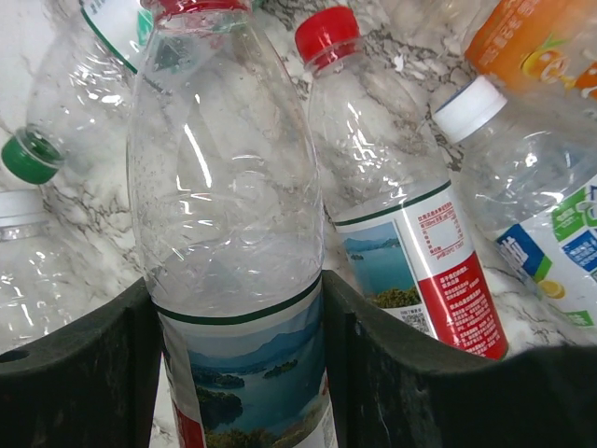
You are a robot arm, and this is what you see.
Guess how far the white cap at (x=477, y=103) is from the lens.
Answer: 19.0 centimeters.
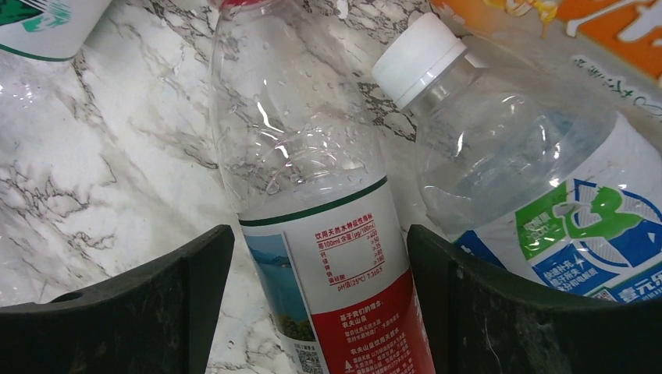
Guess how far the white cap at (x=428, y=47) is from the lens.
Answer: 10.8 centimeters.
